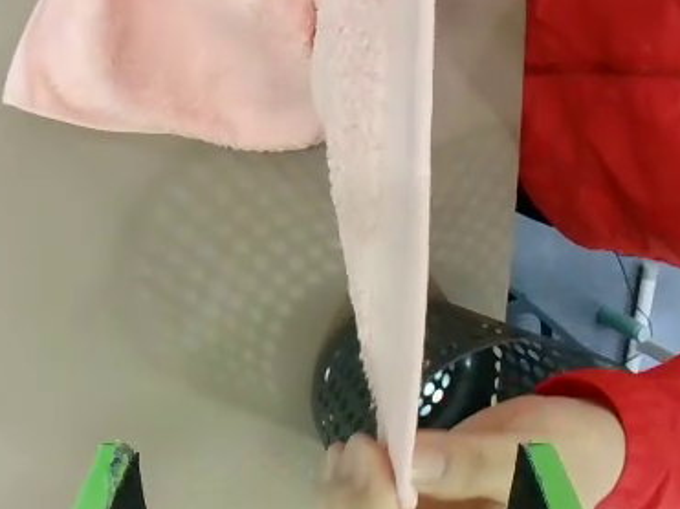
The spot at column 138, row 445 or the spot at column 521, row 279: which one is farther away from the camera? Answer: spot at column 521, row 279
So how far away from us is the spot at column 479, row 255 in this picture? [m] Leave out the unit. Answer: 0.689
Could you check if the spot at column 649, row 284 is closer to the camera than 3 m? Answer: yes
The spot at column 479, row 255 from the spot at column 277, row 32, distance? [m] Leave out the unit. Answer: 0.340
